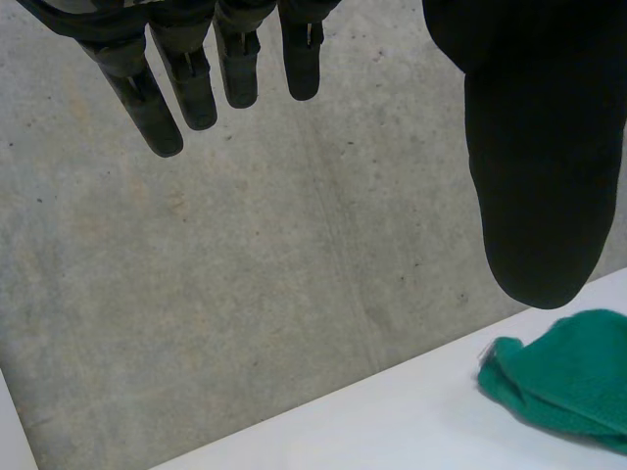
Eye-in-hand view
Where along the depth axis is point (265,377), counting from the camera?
about 67.7 centimetres
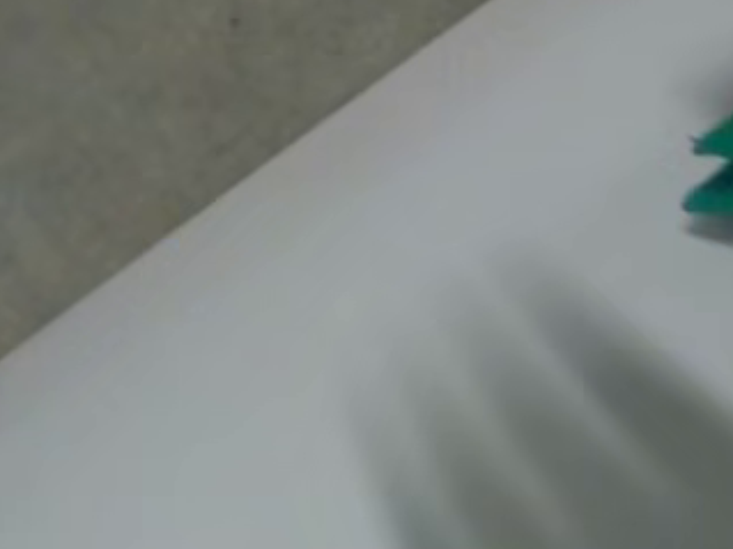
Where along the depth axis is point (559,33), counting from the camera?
about 53.5 centimetres
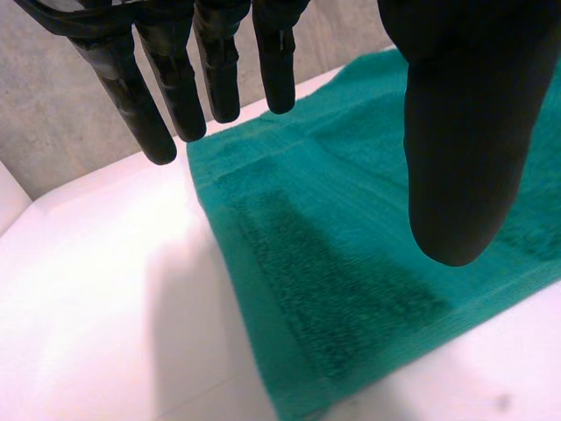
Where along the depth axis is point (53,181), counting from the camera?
about 57.5 centimetres
